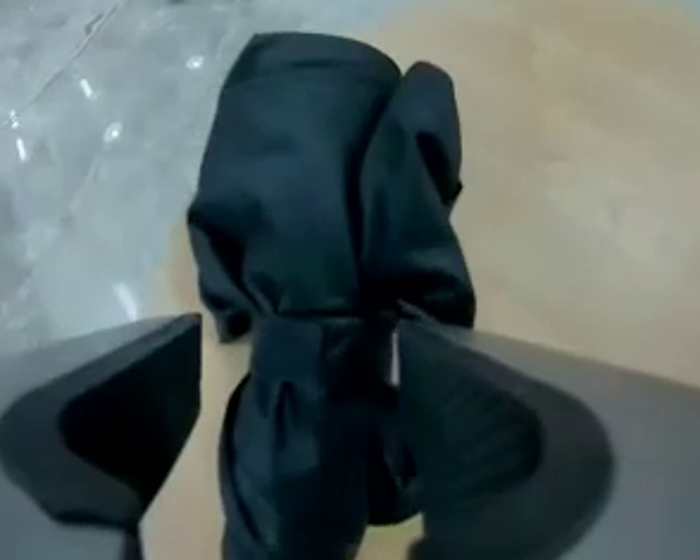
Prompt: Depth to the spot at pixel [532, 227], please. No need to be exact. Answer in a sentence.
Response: The distance from the camera to the spot at pixel [532, 227] is 7 inches.

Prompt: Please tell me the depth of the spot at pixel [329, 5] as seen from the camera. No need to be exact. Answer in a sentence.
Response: The photo places the spot at pixel [329, 5] at a depth of 30 inches.

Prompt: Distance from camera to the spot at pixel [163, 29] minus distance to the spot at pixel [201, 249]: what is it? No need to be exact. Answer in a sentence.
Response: Subtracting the depth of the spot at pixel [201, 249] from that of the spot at pixel [163, 29] gives 28 inches.

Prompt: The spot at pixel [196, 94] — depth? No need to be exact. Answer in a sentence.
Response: The spot at pixel [196, 94] has a depth from the camera of 30 inches.

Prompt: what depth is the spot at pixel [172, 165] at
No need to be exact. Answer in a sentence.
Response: The camera sees the spot at pixel [172, 165] at a depth of 29 inches.

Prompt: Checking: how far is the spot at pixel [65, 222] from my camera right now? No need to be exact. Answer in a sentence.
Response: Looking through the camera, the spot at pixel [65, 222] is about 29 inches away.

